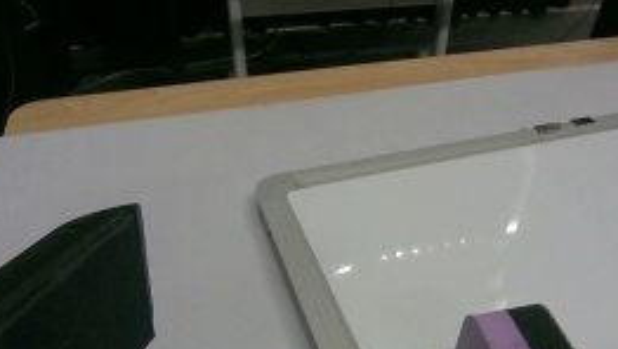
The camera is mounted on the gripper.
| depth at the spot at (248,267) | 0.270 metres |
| the spot at (284,189) camera distance | 0.309 metres |
| depth order the spot at (496,83) vs the spot at (333,324) - farther | the spot at (496,83) |
| depth at the spot at (60,180) | 0.339 metres |
